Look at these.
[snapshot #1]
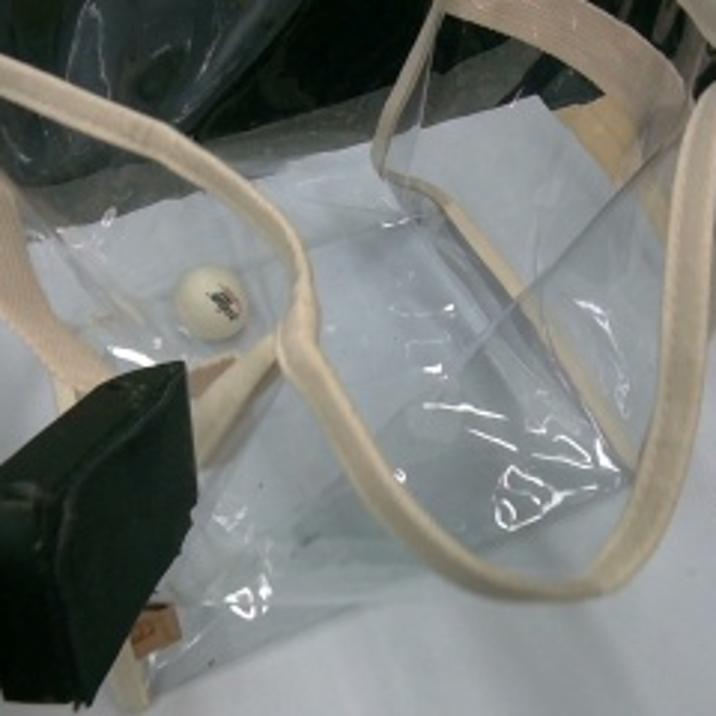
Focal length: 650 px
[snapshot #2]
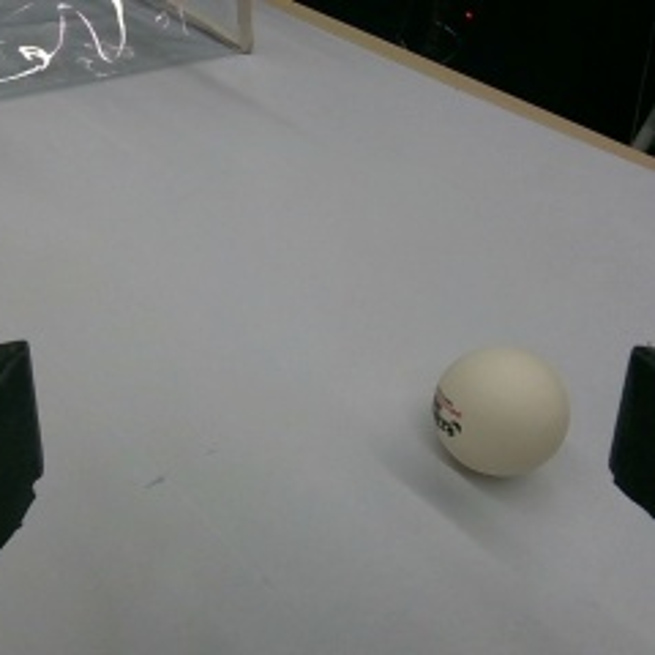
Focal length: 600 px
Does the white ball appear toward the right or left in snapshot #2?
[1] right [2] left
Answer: [1]
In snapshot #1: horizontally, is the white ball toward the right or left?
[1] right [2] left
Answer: [2]
